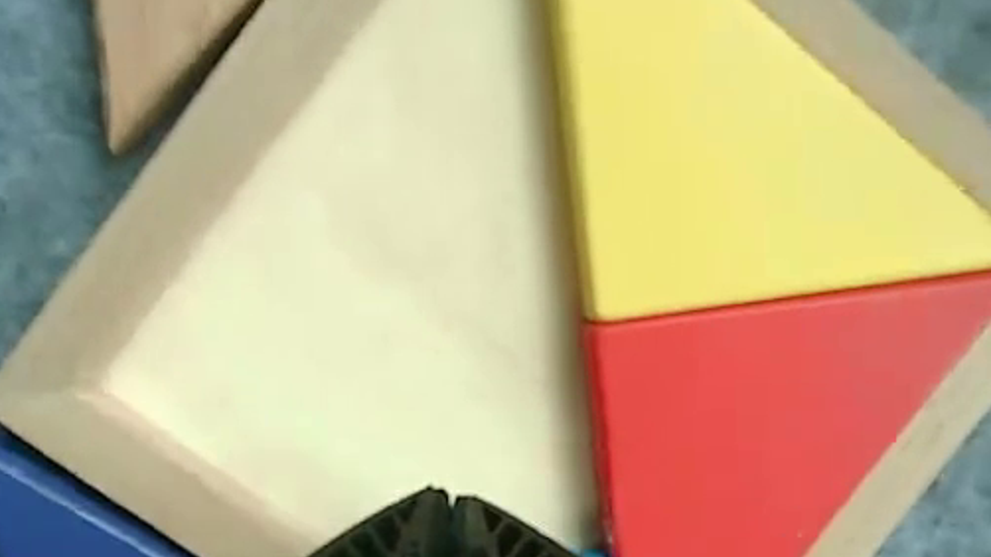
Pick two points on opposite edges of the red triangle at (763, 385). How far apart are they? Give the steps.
True span ≈ 4.0 cm
Edge pixels: (672, 314), (869, 469)
Span in the image = sqrt((869 - 672)^2 + (469 - 314)^2) = 251 px
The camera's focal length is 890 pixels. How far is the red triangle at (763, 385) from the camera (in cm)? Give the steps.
Distance from the camera = focal length * true span / span in the image = 890 * 4.0 / 251 = 14.2 cm
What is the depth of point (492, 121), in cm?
13.2
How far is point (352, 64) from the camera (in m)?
0.128
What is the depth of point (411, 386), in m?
0.135
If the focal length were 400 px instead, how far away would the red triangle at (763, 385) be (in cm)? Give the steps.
Distance from the camera = focal length * true span / span in the image = 400 * 4.0 / 251 = 6.4 cm
